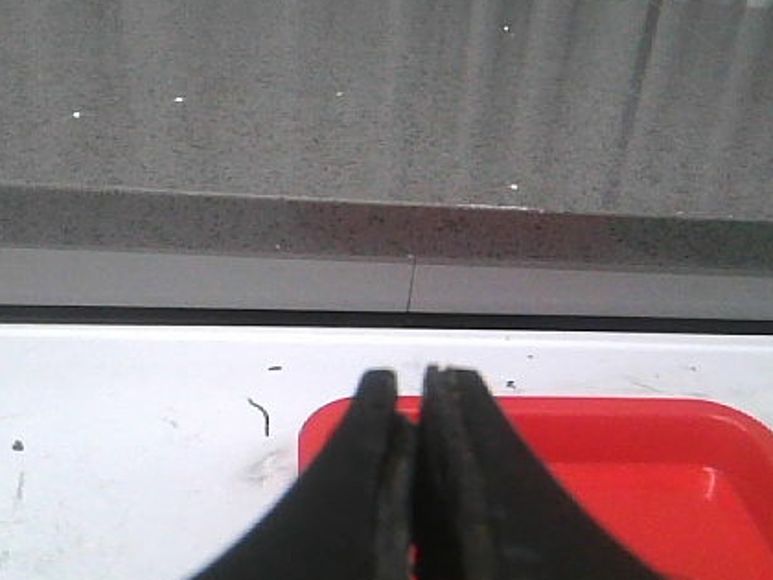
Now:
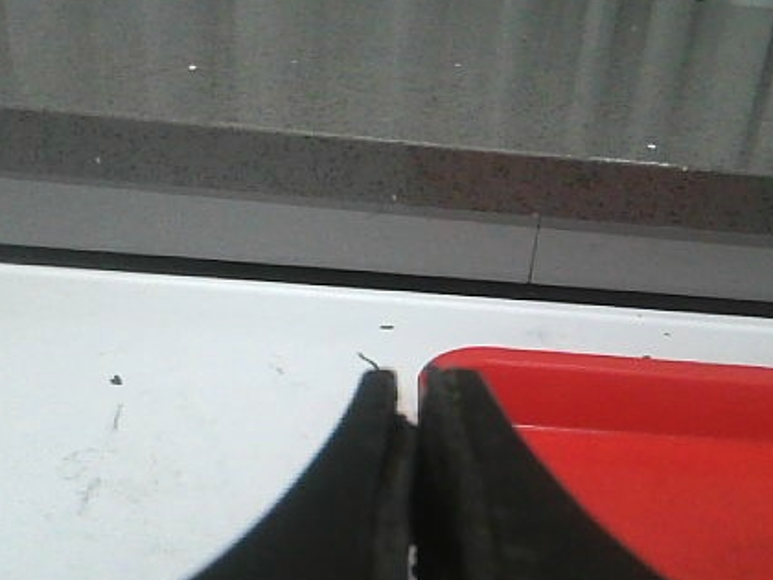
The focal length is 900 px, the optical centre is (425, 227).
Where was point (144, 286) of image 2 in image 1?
[41, 339]
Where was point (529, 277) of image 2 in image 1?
[406, 306]
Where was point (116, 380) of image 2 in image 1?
[18, 446]
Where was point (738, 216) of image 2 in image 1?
[591, 249]
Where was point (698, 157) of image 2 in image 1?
[554, 197]
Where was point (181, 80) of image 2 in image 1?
[66, 132]
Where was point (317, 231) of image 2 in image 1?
[206, 277]
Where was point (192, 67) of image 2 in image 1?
[76, 114]
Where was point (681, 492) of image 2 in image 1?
hidden
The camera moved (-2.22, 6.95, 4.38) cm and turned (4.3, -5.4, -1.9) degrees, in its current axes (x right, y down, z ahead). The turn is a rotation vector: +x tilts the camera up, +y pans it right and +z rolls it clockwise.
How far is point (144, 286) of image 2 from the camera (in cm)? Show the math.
In image 1: (41, 339)
Lens distortion: small
With the camera's turn undone = (41, 339) rotated by (-4.3, 5.4, 1.9) degrees = (129, 392)
Parallax in y = 392 - 286 = 106 px
Pixels from centre = 392 - 227 = 165 px
Depth = (focal length * move down - pixels from centre * move ahead) / parallax = (900 * 6.95 - 165 * 4.38) / 106 = (6255 - 722.7) / 106 = 5532.3 / 106 = 52.2 cm
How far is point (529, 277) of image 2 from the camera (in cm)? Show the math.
In image 1: (406, 306)
Lens distortion: small
With the camera's turn undone = (406, 306) rotated by (-4.3, 5.4, 1.9) degrees = (487, 376)
Parallax in y = 376 - 277 = 99 px
Pixels from centre = 376 - 227 = 149 px
Depth = (focal length * move down - pixels from centre * move ahead) / parallax = (900 * 6.95 - 149 * 4.38) / 99 = (6255 - 652.62) / 99 = 5602.38 / 99 = 56.6 cm
